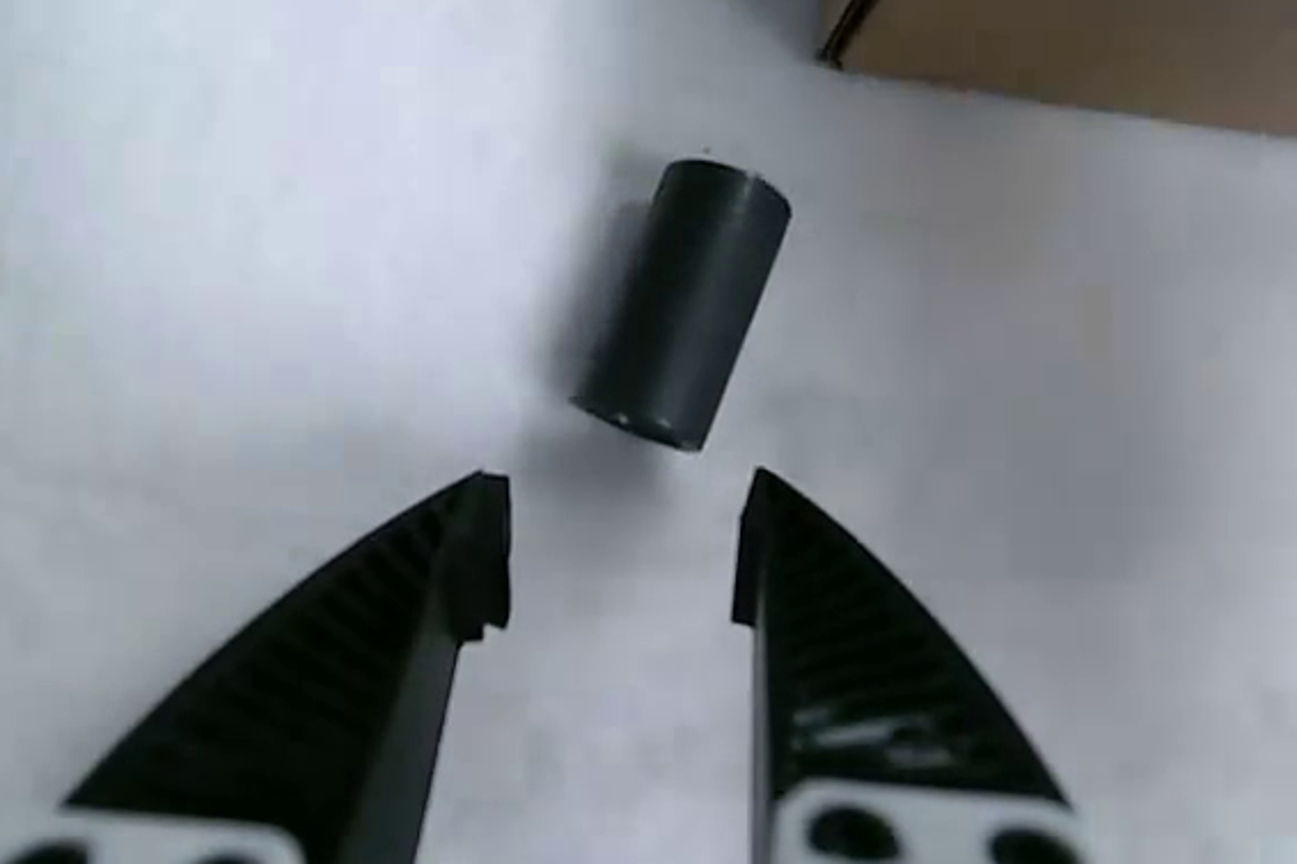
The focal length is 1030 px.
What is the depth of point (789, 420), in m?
0.154
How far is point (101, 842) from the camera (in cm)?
7.5
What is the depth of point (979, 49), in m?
0.157
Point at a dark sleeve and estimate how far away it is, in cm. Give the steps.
Pixel: (686, 301)
Opposite edges: (635, 433), (737, 170)
Span in pixels = sqrt((737 - 635)**2 + (433 - 170)**2) = 282 px
Physical span ~ 4.1 cm
Distance = focal length * physical span / span in pixels = 1030 * 4.1 / 282 = 15.0 cm
